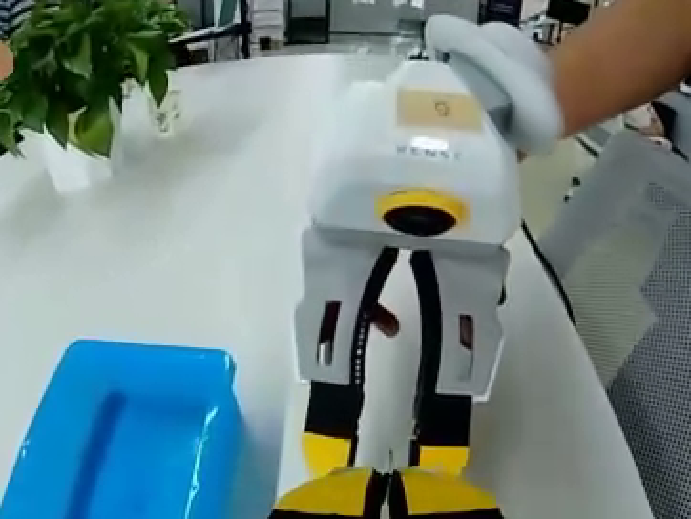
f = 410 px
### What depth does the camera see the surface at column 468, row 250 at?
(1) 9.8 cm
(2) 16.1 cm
2

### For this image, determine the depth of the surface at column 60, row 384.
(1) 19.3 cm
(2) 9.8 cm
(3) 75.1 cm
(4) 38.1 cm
1

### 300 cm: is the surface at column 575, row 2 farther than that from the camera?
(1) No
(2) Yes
2

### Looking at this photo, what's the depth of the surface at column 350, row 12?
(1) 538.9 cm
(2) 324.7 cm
1

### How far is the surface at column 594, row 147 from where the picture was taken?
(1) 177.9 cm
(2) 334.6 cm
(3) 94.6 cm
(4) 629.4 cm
1

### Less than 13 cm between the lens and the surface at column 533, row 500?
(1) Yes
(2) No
2

